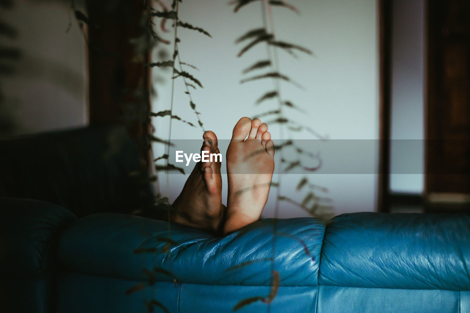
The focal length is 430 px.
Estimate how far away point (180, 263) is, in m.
0.954
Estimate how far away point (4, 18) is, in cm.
56.3
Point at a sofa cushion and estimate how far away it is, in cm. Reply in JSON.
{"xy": [194, 251], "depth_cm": 95.8}
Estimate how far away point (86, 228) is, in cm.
100.1
